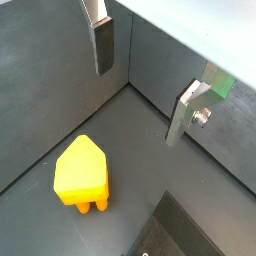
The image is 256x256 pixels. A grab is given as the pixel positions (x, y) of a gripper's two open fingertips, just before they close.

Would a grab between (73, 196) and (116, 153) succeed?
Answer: No

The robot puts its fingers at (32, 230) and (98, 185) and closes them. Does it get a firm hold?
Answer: No

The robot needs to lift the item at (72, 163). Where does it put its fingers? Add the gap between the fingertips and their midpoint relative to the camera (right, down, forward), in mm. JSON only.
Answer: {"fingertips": [[51, 195], [110, 157]], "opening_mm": 90, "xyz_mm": [-60, 50, 224]}

